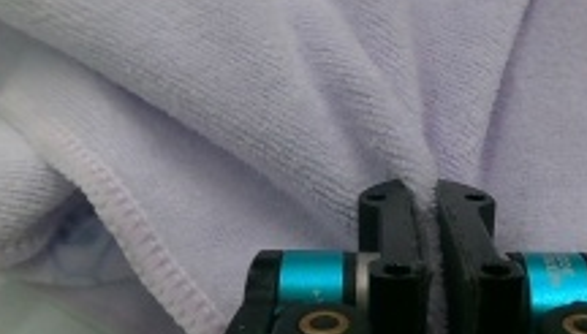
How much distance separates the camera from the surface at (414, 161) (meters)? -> Roughly 0.114 meters.
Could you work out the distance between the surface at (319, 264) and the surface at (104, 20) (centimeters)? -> Roughly 7.4 centimeters.
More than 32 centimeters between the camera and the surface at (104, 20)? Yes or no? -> No.
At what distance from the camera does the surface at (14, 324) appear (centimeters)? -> Roughly 14.1 centimeters.
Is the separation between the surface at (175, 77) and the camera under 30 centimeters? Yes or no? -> Yes.
